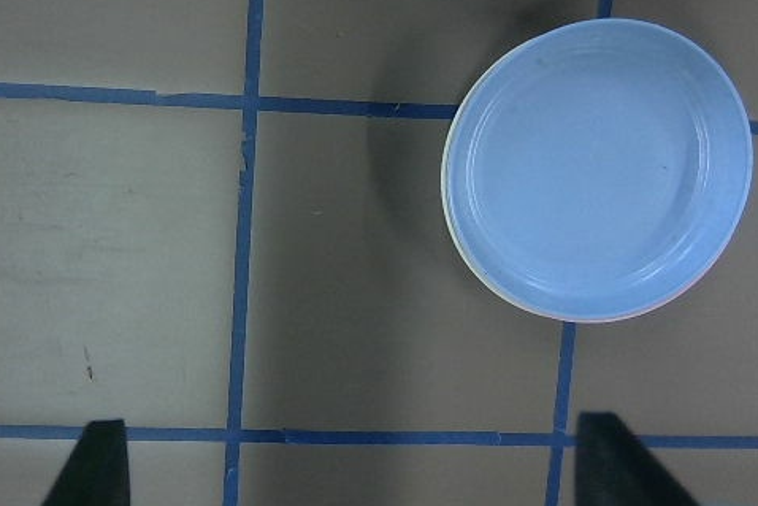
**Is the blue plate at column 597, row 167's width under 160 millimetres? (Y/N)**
N

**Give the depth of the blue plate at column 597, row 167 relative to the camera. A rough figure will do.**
20 inches

